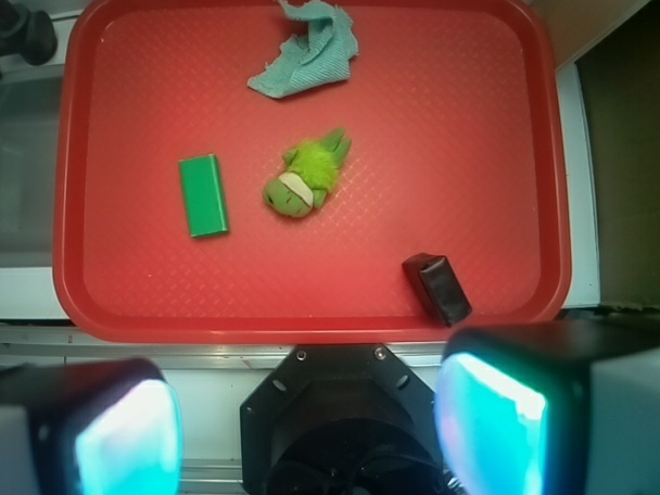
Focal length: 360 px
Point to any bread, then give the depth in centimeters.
not visible
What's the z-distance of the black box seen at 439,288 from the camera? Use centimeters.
26.2
